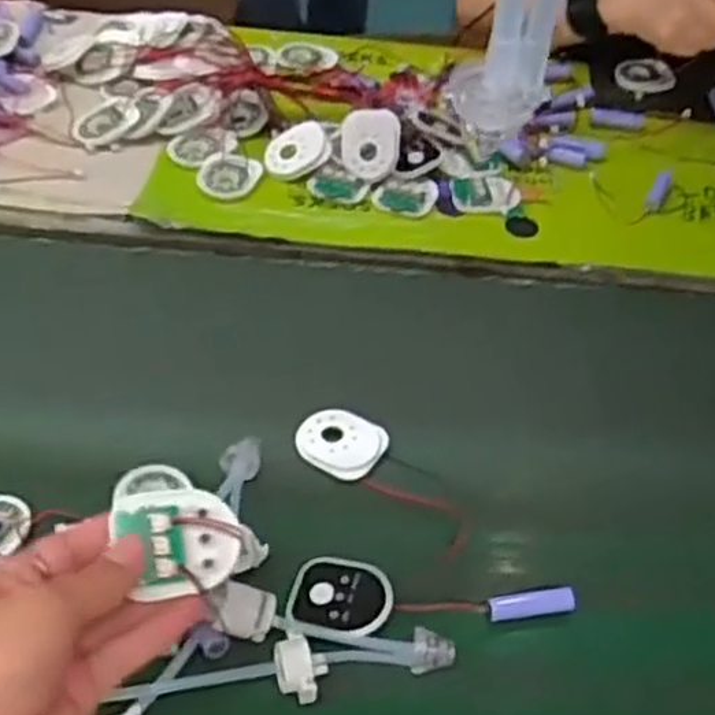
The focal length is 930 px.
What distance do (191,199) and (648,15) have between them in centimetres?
45.4

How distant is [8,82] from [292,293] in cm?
35.8

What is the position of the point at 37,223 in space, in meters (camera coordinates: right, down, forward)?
(-0.258, -0.107, 0.781)

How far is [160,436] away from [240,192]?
0.224 meters

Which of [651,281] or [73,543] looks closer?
[73,543]

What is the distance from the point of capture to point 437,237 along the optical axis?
783mm

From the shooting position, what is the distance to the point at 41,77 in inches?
37.01

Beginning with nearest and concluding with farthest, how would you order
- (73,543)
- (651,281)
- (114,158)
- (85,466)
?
(73,543), (85,466), (651,281), (114,158)

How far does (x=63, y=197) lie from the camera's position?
0.793 meters

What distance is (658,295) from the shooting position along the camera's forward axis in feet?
2.512

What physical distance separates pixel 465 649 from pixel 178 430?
29.8 centimetres

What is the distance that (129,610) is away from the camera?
0.422 metres

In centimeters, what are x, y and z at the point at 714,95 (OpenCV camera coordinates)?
(36.7, -26.9, 97.0)

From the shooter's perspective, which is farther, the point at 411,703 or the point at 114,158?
the point at 114,158

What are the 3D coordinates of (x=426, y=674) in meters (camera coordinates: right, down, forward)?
(0.039, 0.179, 0.513)

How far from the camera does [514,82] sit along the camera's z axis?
0.624 ft

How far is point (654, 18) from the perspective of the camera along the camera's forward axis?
0.878 m

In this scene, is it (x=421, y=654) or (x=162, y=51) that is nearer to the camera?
(x=421, y=654)

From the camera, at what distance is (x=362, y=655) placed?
1.655 ft

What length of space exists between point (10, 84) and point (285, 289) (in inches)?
13.83

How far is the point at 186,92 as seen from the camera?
879 millimetres

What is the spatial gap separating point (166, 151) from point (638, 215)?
415 millimetres

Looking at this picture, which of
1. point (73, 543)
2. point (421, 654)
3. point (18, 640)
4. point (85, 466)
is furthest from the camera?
point (85, 466)
